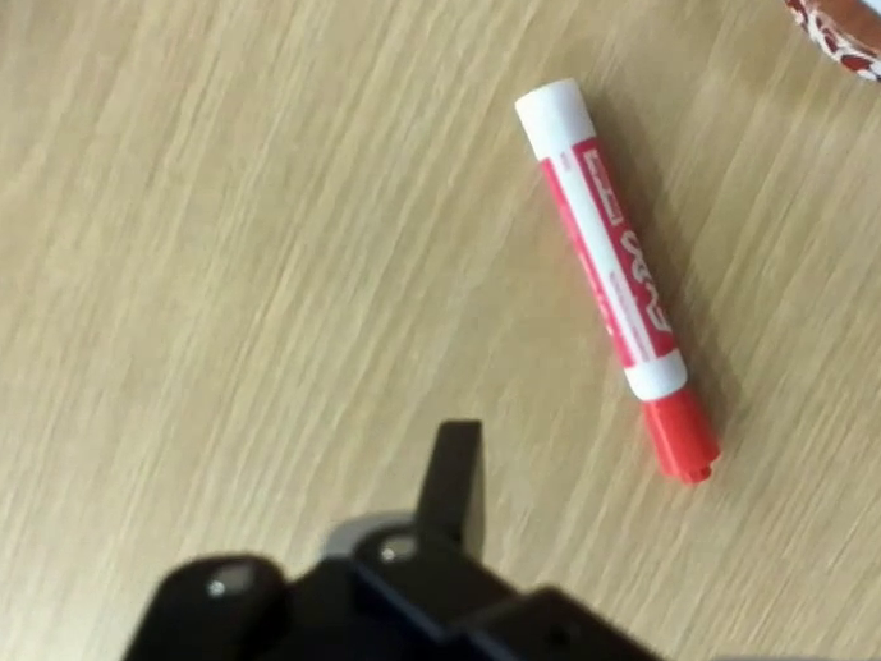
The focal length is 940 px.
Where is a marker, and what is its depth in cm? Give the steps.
Position in the image: (614, 260)
Opposite edges: (542, 87), (702, 479)
Apparent size = sqrt((702 - 542)**2 + (479 - 87)**2) = 423 px
Real size ~ 11.9 cm
Distance = focal length * real size / apparent size = 940 * 11.9 / 423 = 26.4 cm
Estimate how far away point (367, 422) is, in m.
0.308
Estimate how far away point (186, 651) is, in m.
0.095
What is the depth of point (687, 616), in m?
0.298
